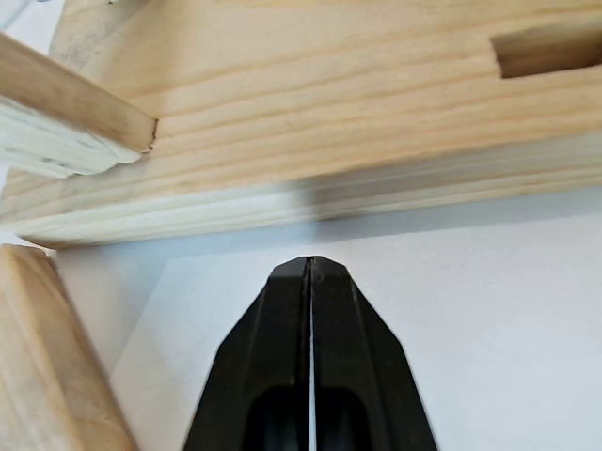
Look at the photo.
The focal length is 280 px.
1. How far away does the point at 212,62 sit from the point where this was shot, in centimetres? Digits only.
10.4
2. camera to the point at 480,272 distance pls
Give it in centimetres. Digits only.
8.9
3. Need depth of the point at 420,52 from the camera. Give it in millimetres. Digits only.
81
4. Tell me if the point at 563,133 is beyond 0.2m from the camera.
No.
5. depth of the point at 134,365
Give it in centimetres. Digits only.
10.9
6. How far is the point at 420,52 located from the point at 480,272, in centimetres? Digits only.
6.7
